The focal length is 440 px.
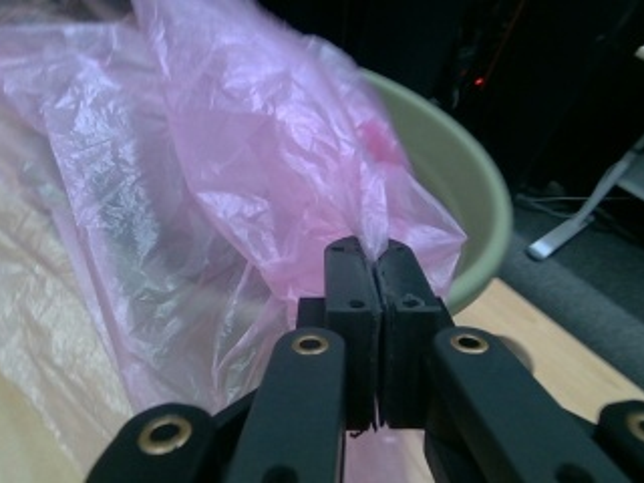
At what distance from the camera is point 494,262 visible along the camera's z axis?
174 millimetres

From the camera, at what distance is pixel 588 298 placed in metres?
1.518

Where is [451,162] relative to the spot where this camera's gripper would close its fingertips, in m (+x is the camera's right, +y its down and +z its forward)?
(0.065, -0.053, 0.143)

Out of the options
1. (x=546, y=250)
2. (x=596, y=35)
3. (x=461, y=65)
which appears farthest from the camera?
(x=461, y=65)

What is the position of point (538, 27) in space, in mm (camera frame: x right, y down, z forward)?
(812, -804, 1616)

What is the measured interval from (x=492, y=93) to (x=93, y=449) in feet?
6.679

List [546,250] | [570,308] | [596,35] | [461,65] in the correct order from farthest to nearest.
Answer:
1. [461,65]
2. [546,250]
3. [570,308]
4. [596,35]

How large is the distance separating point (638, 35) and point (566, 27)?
232 mm

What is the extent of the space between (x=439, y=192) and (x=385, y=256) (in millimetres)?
175

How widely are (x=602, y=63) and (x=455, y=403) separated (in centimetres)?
162.6

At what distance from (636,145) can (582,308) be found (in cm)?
62.8

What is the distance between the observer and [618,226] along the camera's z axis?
1.855m

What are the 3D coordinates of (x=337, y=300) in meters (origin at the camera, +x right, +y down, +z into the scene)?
(0.003, 0.011, 0.079)

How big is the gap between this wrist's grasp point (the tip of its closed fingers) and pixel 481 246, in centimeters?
9.6

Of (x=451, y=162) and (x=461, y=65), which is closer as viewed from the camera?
(x=451, y=162)

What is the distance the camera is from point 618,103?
1.542m

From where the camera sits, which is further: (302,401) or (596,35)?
(596,35)

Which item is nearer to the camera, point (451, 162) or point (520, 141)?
point (451, 162)

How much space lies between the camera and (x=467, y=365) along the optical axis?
0.064m

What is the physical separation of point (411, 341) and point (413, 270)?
1.8 cm

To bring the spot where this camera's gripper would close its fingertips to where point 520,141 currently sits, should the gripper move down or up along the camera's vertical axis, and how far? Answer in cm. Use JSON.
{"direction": "up", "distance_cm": 39.2}

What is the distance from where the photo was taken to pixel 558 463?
46 millimetres

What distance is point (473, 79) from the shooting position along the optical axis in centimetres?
191.9

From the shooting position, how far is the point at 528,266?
1575 millimetres

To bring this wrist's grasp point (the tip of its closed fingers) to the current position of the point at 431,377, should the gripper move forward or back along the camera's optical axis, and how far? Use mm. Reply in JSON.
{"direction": "back", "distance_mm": 42}

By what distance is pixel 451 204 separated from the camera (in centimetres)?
24.9

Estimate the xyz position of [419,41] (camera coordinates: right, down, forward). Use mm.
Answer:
(323, -662, 1435)
